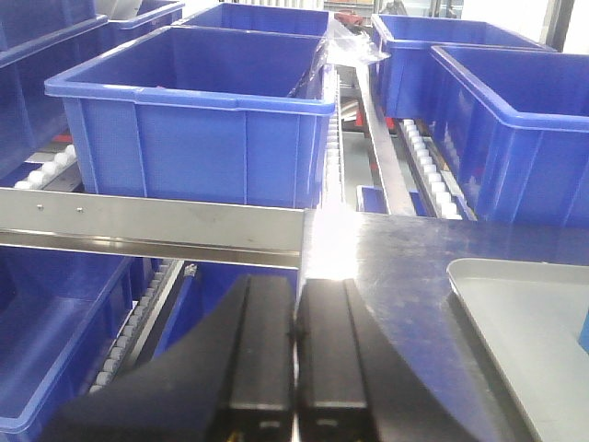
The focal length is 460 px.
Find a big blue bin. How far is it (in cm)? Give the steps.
Position in the image: (185, 114)
Edge pixels: (66, 104), (326, 123)
Size in the image = √((326 − 66)² + (123 − 104)²) = 261 px
Real size ≈ 31.3 cm
Distance from the camera = focal length × real size / size in the image = 460 × 31.3 / 261 = 55.2 cm
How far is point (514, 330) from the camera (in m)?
0.365
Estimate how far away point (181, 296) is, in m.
1.043
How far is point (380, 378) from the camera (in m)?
0.079
